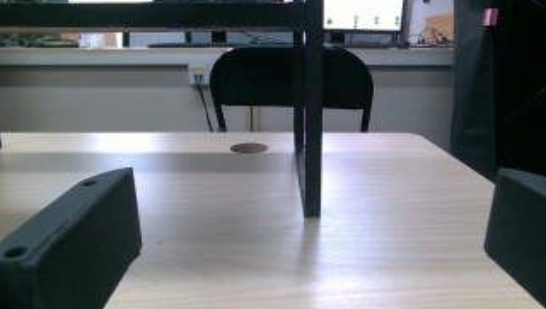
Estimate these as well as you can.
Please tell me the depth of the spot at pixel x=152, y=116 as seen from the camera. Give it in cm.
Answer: 160.6
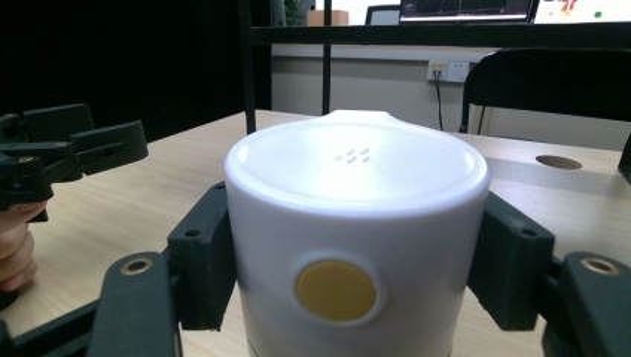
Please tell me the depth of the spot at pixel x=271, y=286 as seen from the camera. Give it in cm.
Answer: 6.6
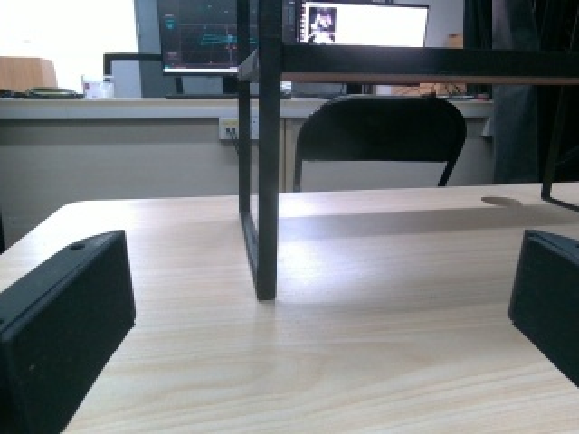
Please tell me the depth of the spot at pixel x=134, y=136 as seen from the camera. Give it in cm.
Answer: 142.2
